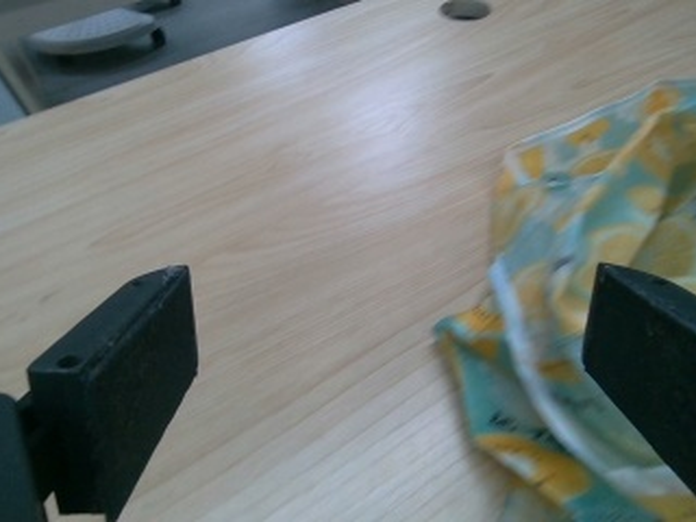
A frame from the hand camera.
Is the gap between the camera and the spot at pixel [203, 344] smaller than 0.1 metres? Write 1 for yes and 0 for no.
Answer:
0
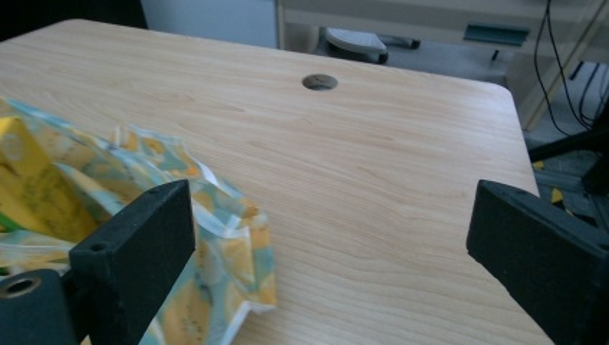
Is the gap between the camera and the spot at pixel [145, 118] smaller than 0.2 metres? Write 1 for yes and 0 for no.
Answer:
0
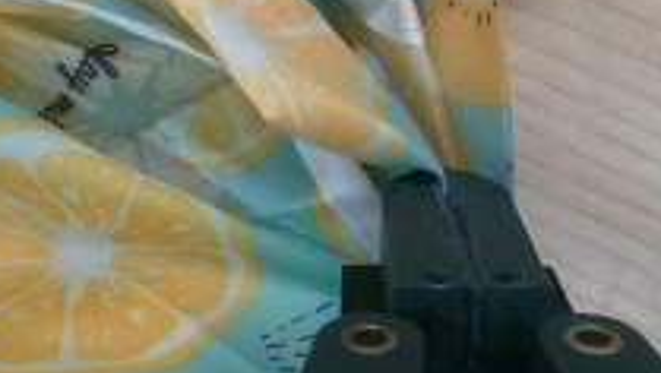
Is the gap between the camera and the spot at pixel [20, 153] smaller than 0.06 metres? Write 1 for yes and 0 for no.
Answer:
0
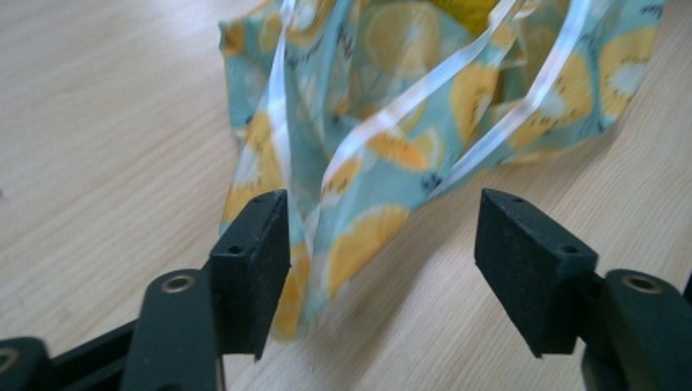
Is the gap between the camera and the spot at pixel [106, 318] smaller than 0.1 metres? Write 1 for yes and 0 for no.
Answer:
0
